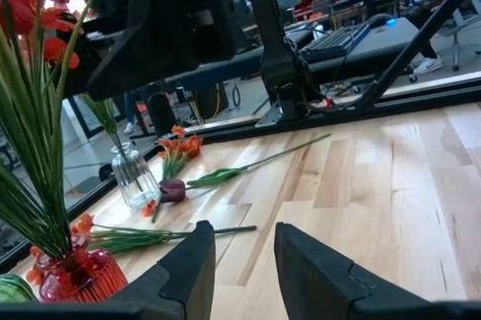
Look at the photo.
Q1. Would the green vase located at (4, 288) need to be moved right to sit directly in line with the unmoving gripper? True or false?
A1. True

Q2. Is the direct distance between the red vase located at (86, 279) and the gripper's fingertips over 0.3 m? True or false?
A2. False

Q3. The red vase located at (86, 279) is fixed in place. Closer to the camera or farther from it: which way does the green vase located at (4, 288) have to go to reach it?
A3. Closer

